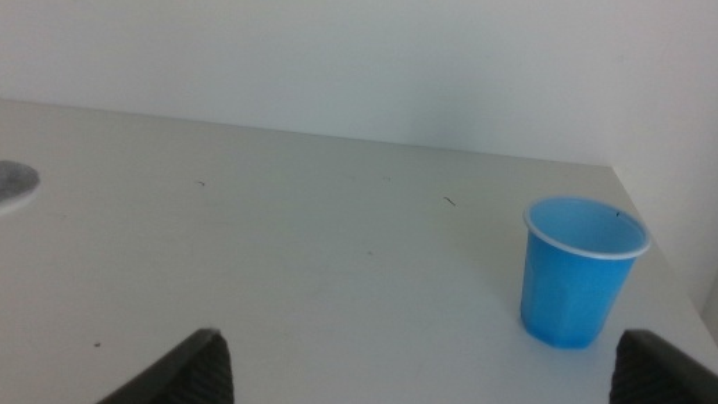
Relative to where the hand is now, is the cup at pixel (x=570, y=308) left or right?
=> That's right.
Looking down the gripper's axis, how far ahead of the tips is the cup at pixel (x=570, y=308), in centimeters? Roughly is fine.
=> It's 22 cm.
